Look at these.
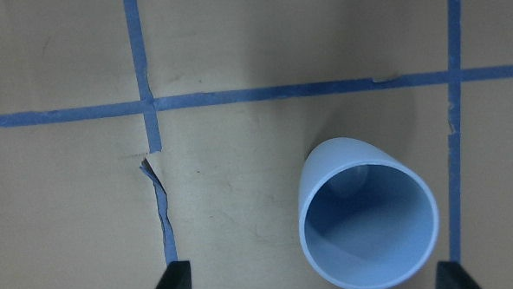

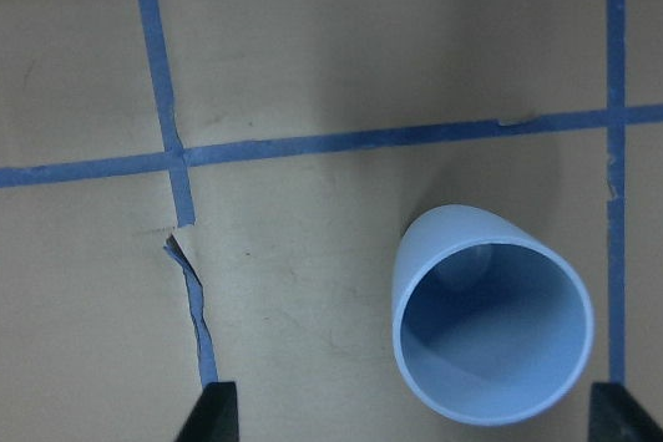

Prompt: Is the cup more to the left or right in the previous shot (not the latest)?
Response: Right.

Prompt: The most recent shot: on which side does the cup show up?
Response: Right.

